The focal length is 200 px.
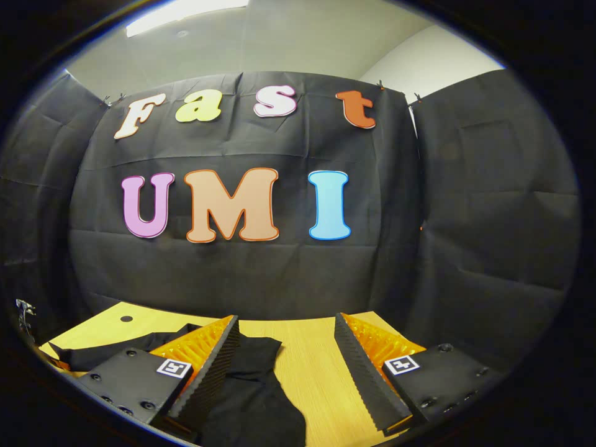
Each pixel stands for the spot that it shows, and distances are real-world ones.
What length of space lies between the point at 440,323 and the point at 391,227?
59.5 cm

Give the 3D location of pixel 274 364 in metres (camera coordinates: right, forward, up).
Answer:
(-0.048, 0.382, -0.385)

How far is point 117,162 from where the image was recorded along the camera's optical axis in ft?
2.011

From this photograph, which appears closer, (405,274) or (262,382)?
(262,382)

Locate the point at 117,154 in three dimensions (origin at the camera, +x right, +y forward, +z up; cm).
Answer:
(-80.1, 60.9, 39.2)

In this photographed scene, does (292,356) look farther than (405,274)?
No

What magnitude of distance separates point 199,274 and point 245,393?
0.529 m

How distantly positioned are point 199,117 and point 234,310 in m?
0.919

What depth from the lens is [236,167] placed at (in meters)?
0.716

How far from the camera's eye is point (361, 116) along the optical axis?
0.838 metres

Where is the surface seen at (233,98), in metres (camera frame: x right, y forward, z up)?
(-0.268, 0.728, 0.648)

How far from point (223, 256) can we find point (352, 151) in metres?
0.712

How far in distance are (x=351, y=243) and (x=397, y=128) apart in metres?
0.712

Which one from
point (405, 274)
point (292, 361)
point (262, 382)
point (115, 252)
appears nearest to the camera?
point (262, 382)

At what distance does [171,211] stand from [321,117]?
0.764 m

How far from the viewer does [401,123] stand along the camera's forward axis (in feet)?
2.865

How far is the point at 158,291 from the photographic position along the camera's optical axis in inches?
24.98

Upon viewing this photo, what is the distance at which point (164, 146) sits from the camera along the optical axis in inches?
26.65

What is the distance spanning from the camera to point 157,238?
2.137 feet

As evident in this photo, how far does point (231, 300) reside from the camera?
26.97 inches

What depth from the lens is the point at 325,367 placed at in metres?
0.376

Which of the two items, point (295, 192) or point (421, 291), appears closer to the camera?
point (295, 192)

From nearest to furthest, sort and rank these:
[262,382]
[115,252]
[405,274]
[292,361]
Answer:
1. [262,382]
2. [292,361]
3. [115,252]
4. [405,274]
